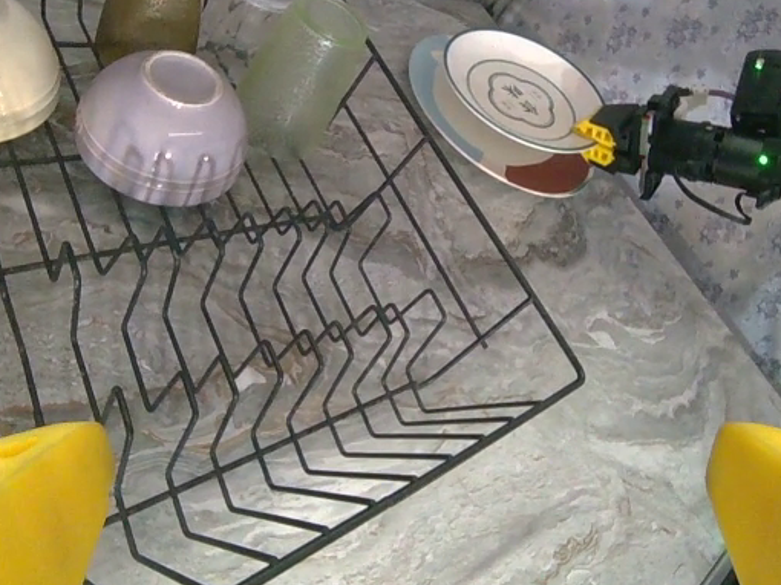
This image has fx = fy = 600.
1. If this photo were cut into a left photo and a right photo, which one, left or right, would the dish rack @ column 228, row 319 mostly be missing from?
right
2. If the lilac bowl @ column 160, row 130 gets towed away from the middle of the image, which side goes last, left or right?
right
